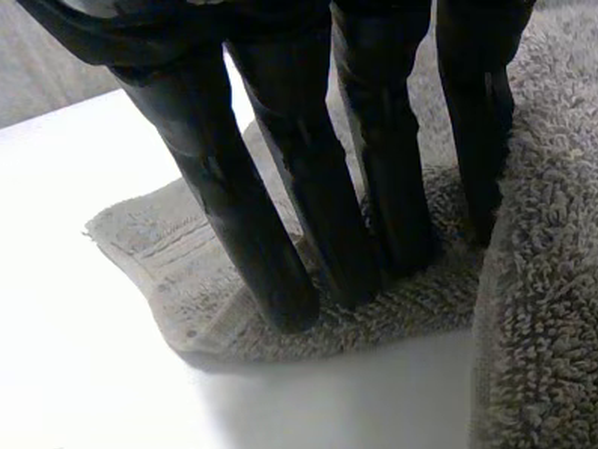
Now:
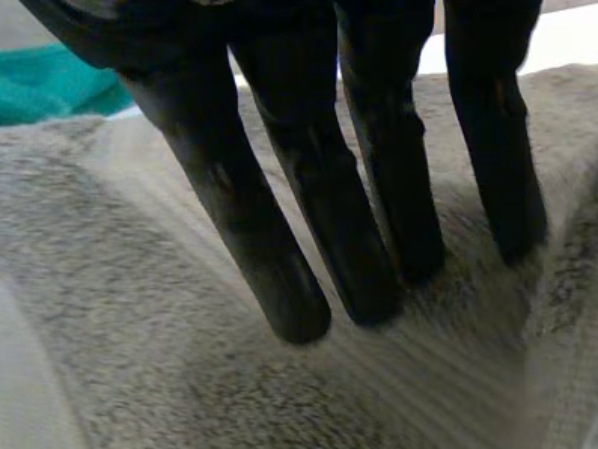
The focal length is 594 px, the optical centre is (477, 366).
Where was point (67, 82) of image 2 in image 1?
out of view
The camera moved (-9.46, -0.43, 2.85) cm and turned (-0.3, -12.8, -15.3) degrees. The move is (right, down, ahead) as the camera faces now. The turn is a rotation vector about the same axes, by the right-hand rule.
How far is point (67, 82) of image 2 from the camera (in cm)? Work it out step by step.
In image 1: out of view, so can't triangulate
Depth: about 47.6 cm
